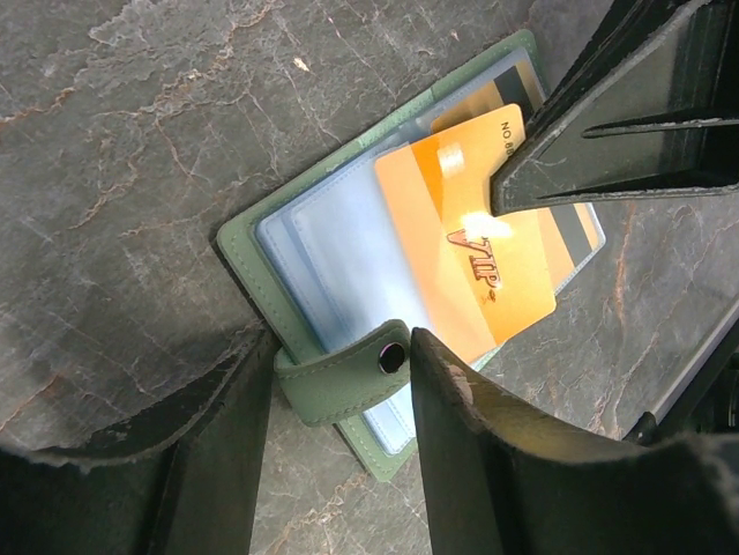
Please determine how far apart the spot at pixel column 74, row 46 and the orange VIP card at column 455, row 272 are. Answer in millimetres.
134mm
Please determine how far apart the spot at pixel column 178, row 171 and the spot at pixel column 493, row 28 are. Answer in millimetres.
148mm
Please determine how far apart the spot at pixel column 572, row 133 and the spot at pixel column 240, row 49 are. Answer in millimetres.
110mm
Please determine how far apart the spot at pixel column 731, row 207 and the spot at pixel column 148, row 69 are. Answer in millimetres.
372mm
The orange VIP card at column 455, row 272 — depth? Answer in millimetres.
183mm
i need the depth for the spot at pixel column 731, row 207
Answer in millimetres.
346mm
Depth of the spot at pixel column 572, row 133 minus depth of the spot at pixel column 148, row 69? Answer in millimetres.
37mm
Do you think the spot at pixel column 74, row 46 or the spot at pixel column 493, row 28 is closer to the camera?
the spot at pixel column 74, row 46
